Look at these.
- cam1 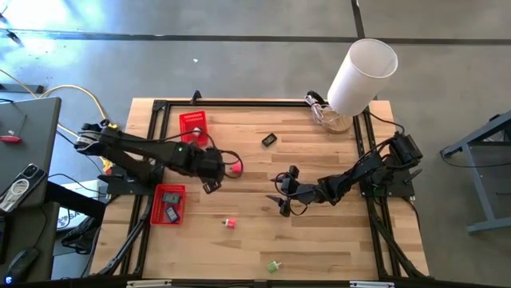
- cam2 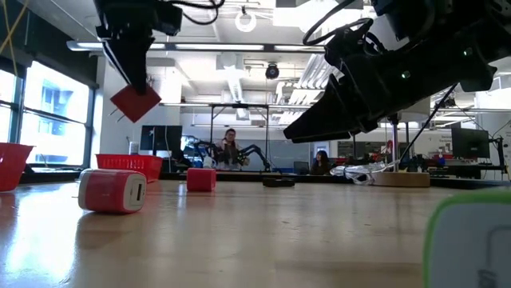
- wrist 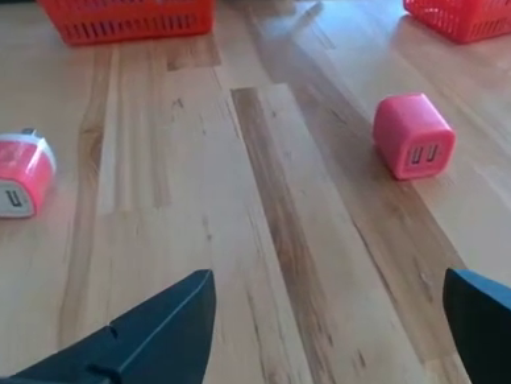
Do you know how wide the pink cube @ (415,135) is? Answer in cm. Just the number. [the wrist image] 4.9
